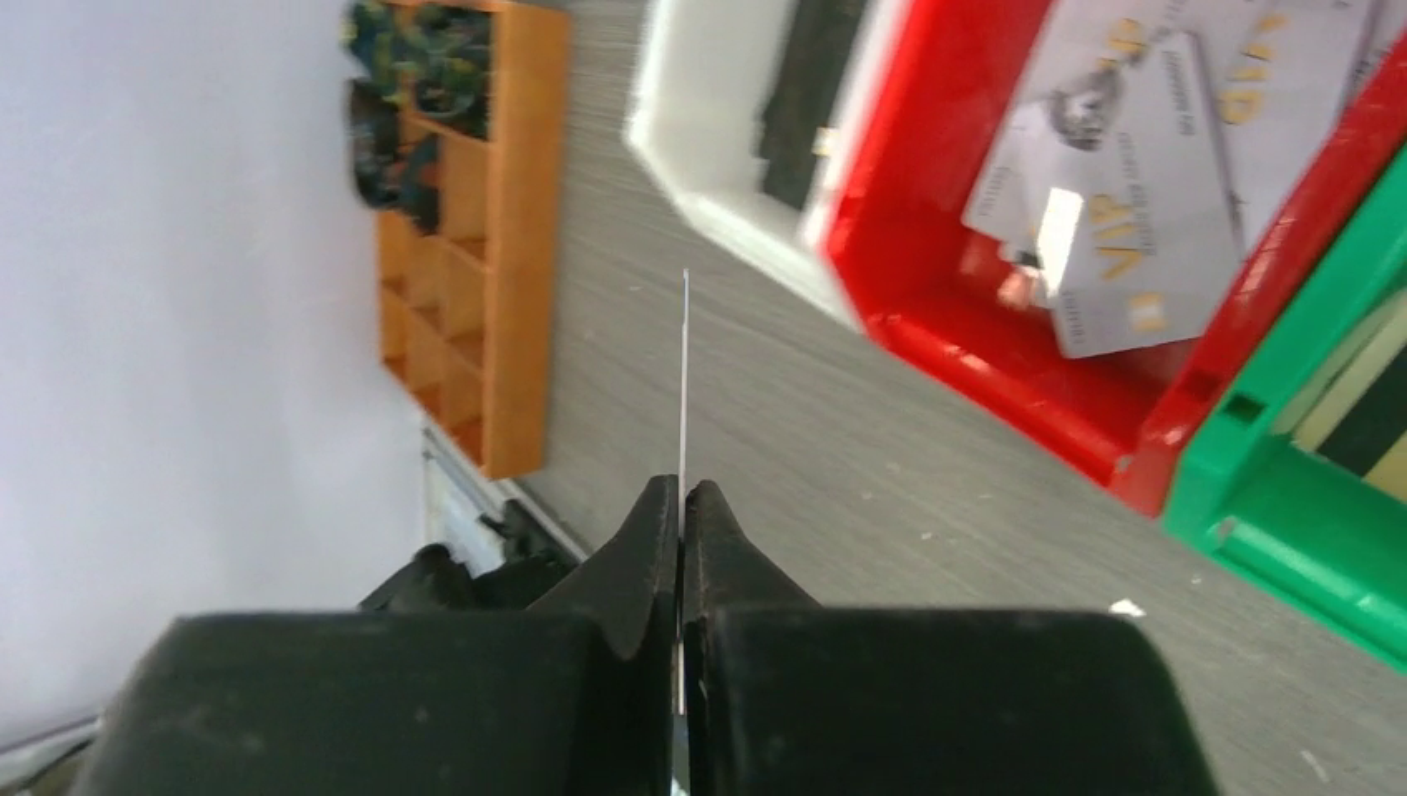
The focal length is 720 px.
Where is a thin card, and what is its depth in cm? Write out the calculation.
Location: (1120, 156)
Opposite edges: (1104, 69), (1159, 344)
Size in pixels = √((1159 − 1104)² + (344 − 69)²) = 280 px
True size ≈ 8.5 cm
Distance = focal length × true size / size in pixels = 720 × 8.5 / 280 = 21.9 cm
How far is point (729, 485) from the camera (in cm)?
41.8
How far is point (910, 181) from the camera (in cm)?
23.3
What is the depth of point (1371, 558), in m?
0.176
